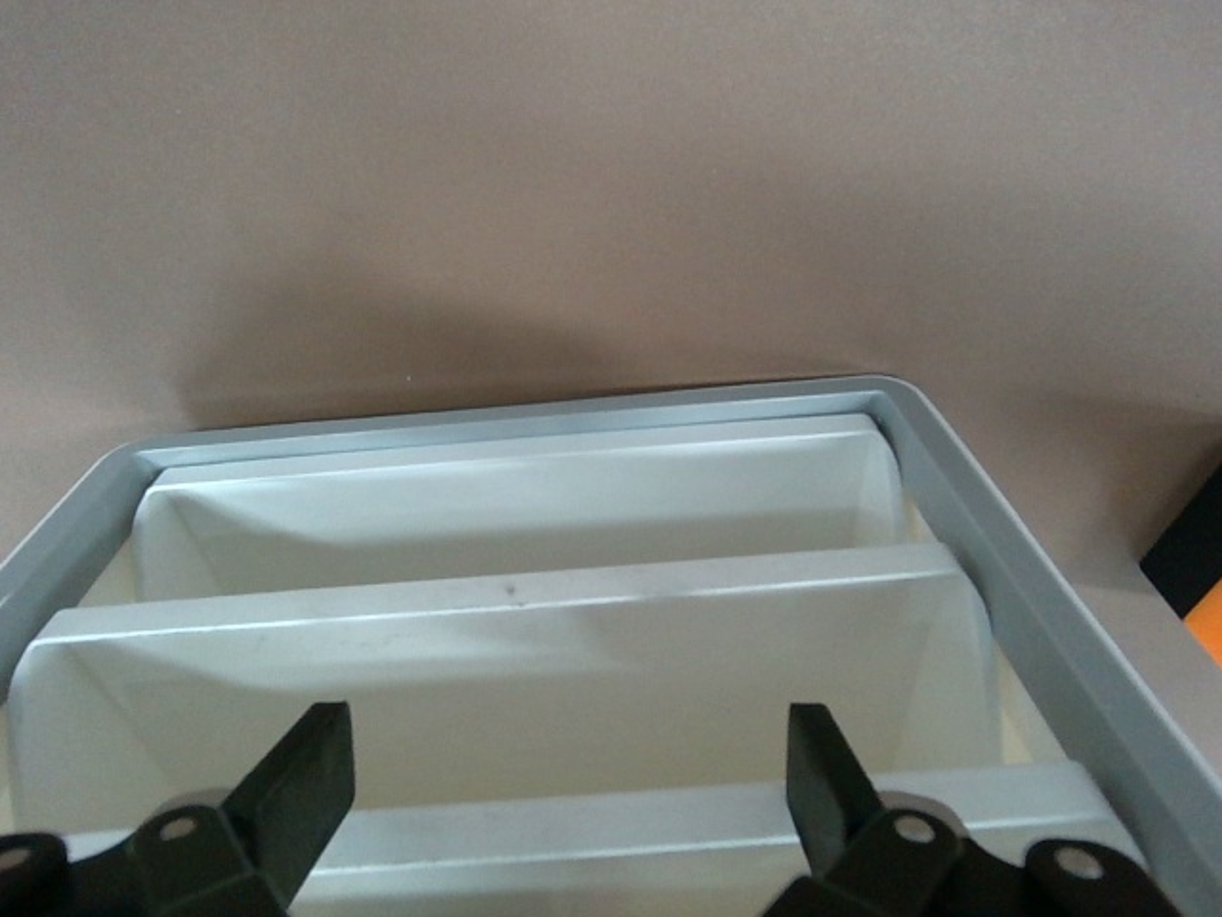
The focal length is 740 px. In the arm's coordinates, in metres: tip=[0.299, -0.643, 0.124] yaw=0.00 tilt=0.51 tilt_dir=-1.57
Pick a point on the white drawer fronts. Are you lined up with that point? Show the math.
White drawer fronts: pixel (518, 640)
Spot straight below the gripper: (570, 746)
Gap right in the image ≈ -0.016 m
Gap up in the image ≈ -0.008 m (measured parallel to the ground, though from here the point appears above the landing spot)
Image right, in the arm's axes = (cos(yaw), sin(yaw)) = (cos(0.00), sin(0.00)) = (1.000, 0.000)
Image up, in the arm's axes = (-sin(yaw), cos(yaw)) = (0.000, 1.000)
Move = gap right · image right + gap up · image up = -0.016 · (1.000, 0.000) + (-0.008) · (0.000, 1.000) = (-0.016, -0.008) m
Goal = tip + move = (0.299, -0.643) + (-0.016, -0.008) = (0.283, -0.651) m
Length of the move = √((-0.016)² + (-0.008)²) = 0.018 m
Lined up (within 0.02 m)? 0.018 < 0.02, so yes
